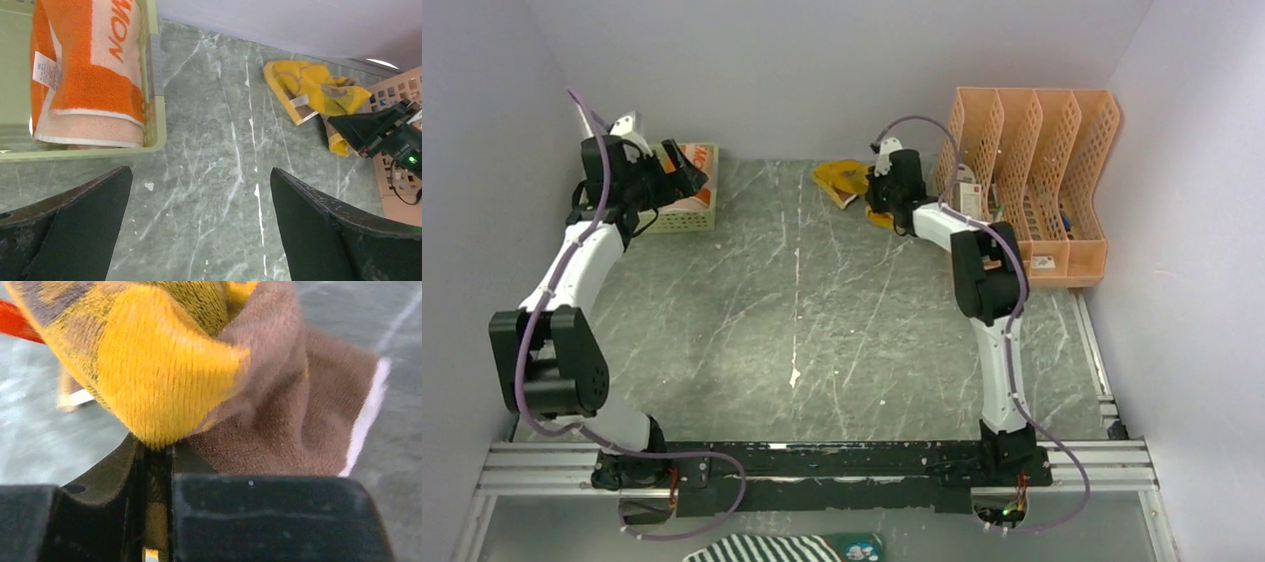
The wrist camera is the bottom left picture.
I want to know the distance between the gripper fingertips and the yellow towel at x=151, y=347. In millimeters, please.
About 62 millimeters straight-line.
